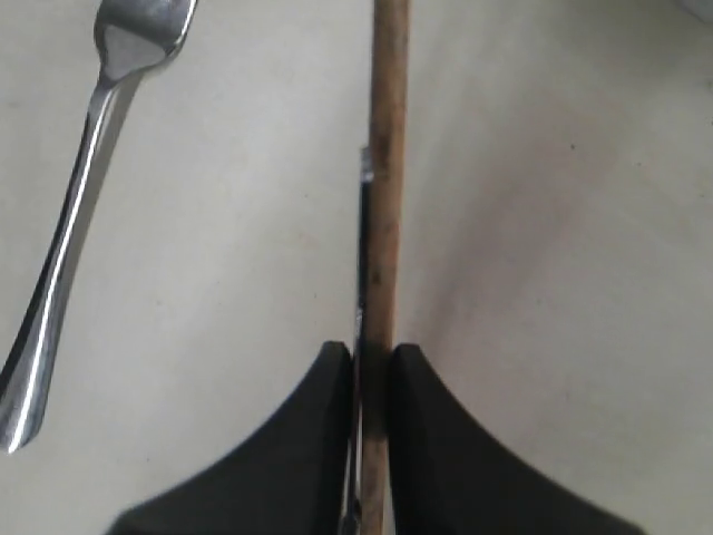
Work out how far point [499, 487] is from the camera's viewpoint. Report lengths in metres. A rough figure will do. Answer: ~0.07 metres
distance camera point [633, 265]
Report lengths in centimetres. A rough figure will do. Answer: ~18 centimetres
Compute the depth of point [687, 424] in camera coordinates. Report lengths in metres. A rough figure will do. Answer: ~0.19 metres
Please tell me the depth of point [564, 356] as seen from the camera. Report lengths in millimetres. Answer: ~184 millimetres
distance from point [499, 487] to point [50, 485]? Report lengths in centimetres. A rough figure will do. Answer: ~20 centimetres
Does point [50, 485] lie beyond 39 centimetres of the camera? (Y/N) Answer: N
